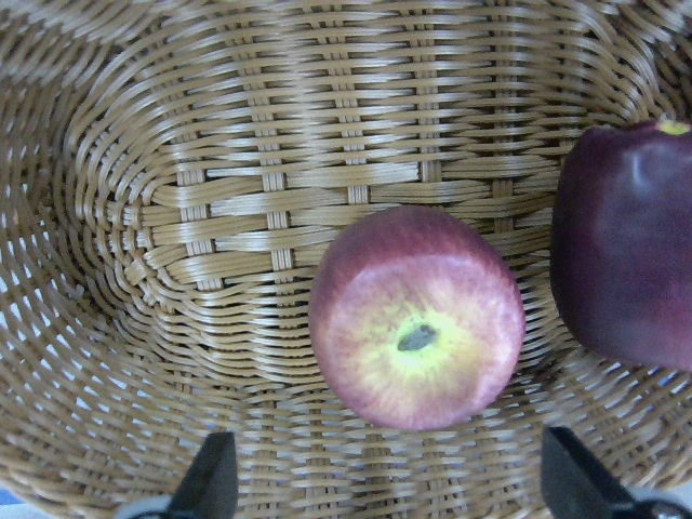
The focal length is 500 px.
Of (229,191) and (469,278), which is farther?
(229,191)

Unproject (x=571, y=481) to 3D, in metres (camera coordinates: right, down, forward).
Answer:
(0.055, 0.055, 0.125)

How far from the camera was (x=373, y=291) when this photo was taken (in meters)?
0.154

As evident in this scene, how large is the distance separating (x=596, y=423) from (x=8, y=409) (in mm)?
236

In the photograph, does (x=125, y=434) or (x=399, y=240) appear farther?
(x=125, y=434)

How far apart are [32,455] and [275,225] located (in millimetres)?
122

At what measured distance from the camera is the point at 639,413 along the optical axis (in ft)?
0.718

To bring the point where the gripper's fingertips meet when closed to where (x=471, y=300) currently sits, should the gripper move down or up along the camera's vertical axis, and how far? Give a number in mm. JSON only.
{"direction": "up", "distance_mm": 45}

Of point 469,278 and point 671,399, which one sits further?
point 671,399

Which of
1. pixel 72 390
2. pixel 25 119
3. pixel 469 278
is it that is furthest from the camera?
pixel 72 390

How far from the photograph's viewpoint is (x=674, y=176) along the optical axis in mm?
160

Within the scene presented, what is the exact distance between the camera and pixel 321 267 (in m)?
0.179

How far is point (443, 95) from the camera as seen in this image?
0.198m

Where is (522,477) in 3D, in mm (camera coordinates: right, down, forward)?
(74, 92, 212)

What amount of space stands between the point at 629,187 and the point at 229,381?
179mm

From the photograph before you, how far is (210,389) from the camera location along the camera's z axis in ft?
0.747

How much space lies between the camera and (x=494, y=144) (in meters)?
0.206

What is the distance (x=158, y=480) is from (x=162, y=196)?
11.3 cm

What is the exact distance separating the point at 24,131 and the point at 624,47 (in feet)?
0.763

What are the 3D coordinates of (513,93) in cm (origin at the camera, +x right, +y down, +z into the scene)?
(6.6, -6.6, 20.1)

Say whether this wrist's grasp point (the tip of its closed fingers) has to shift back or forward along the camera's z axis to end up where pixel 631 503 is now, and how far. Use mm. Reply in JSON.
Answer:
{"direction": "back", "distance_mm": 52}

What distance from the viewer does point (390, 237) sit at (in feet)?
0.538

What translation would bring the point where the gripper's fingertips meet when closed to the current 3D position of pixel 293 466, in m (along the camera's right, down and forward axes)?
(-0.035, 0.030, 0.052)

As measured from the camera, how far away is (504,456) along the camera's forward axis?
8.61 inches

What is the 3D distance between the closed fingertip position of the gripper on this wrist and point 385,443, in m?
0.067

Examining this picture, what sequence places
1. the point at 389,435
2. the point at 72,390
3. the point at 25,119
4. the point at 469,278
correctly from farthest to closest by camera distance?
the point at 389,435 → the point at 72,390 → the point at 25,119 → the point at 469,278

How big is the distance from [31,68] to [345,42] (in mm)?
108
